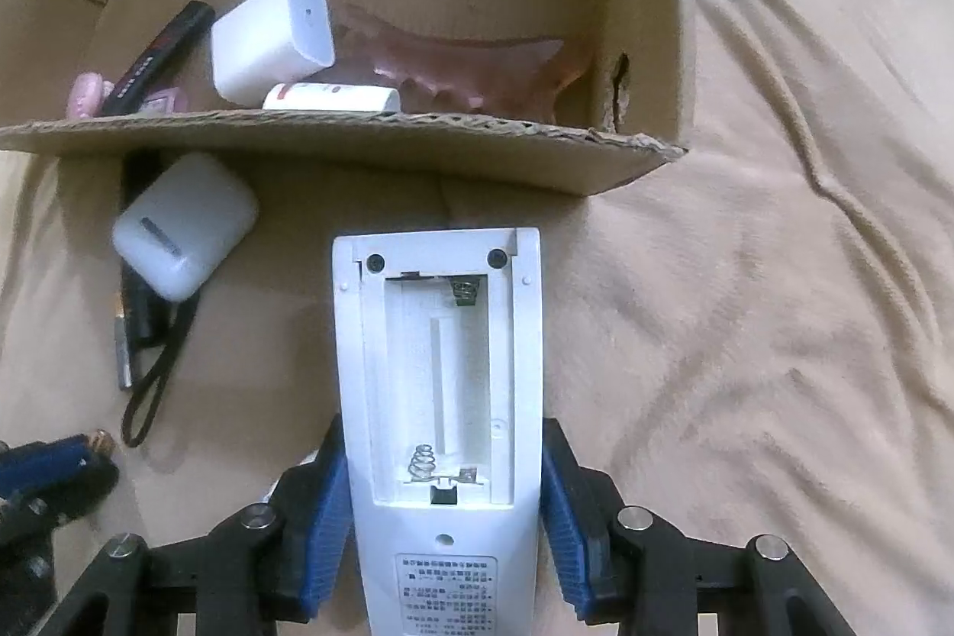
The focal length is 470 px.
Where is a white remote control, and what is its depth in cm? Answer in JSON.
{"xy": [446, 393], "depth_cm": 10.1}
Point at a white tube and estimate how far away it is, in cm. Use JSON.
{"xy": [331, 97], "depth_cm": 14.8}
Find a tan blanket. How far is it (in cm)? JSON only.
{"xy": [797, 317], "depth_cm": 14.3}
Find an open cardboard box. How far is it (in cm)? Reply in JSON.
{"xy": [659, 34], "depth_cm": 8.3}
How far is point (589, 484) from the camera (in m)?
0.089
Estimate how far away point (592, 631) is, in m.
0.130
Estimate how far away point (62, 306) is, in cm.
16.8
